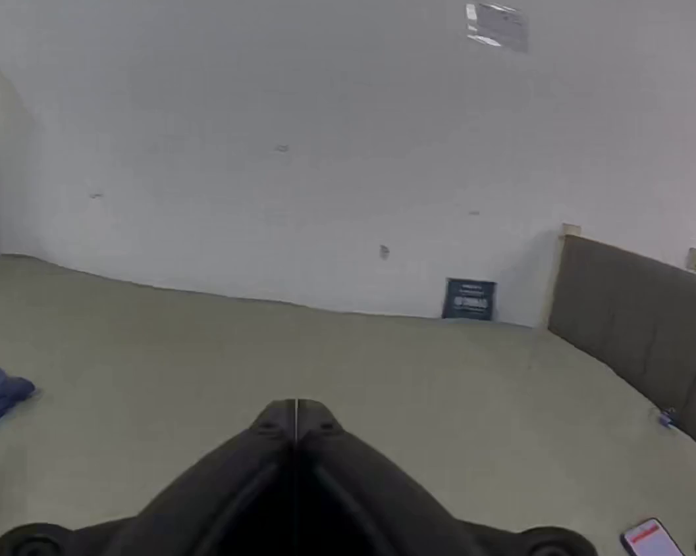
Operator: Next, the distance between the spot at pixel (x=32, y=356) and the spot at pixel (x=199, y=3). Measure in centimeters. Round it.
Robot: 111
Operator: What distance separates the spot at pixel (x=454, y=66) from the camera (centimeters)? Round it.
Robot: 102
Operator: Say the depth of the spot at pixel (x=203, y=154). Measure in centimeters. Round it.
Robot: 104
